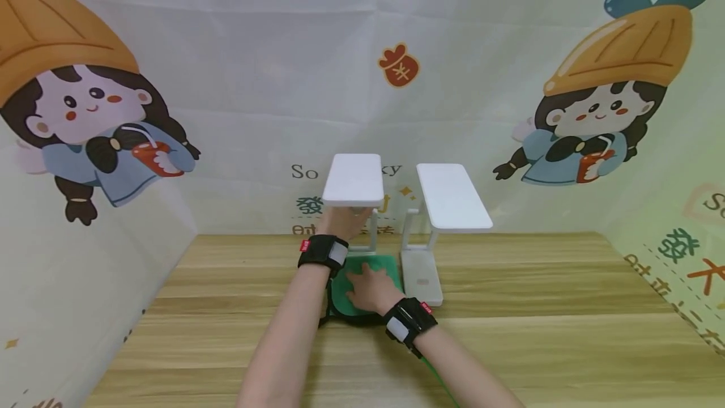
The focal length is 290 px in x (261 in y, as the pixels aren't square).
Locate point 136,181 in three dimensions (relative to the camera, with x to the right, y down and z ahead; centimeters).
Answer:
(-43.3, -4.4, 53.9)

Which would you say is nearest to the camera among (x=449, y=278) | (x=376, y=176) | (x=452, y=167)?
(x=376, y=176)

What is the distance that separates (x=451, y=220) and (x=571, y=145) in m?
0.384

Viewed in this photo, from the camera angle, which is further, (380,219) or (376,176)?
(380,219)

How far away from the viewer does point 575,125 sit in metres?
0.512

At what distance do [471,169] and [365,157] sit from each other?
24.9cm

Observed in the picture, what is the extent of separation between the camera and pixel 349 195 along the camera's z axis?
34.4 centimetres

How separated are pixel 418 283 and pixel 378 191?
31.6 cm

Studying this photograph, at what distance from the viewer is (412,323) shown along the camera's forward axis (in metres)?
0.391

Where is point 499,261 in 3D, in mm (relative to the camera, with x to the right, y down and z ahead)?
(287, 147, 656)

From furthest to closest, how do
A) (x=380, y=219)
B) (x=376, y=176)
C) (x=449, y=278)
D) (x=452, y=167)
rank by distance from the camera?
(x=380, y=219), (x=449, y=278), (x=452, y=167), (x=376, y=176)

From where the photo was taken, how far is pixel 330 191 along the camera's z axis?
351mm

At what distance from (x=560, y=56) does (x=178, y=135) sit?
2.123 feet

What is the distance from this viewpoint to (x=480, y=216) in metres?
0.347

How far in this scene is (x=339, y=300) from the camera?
0.533 m

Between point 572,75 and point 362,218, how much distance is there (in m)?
0.416

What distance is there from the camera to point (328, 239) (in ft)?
1.348

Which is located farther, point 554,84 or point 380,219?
point 380,219

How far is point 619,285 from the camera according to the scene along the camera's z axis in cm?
59.6

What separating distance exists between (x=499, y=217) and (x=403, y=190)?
259 millimetres

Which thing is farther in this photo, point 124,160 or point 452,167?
point 124,160

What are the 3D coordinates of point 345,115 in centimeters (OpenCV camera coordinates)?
(-4.3, -16.1, 48.5)

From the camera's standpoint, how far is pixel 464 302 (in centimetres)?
55.8
